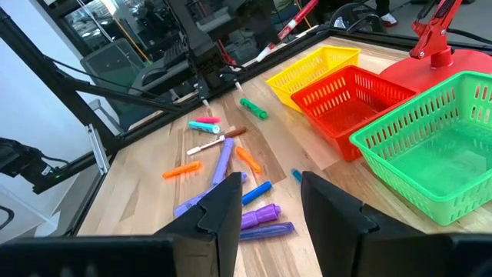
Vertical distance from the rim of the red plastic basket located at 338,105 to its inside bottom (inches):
2.1
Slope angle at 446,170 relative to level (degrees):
1
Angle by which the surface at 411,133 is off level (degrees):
80
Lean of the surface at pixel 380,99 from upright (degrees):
8
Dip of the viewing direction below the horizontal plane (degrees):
30
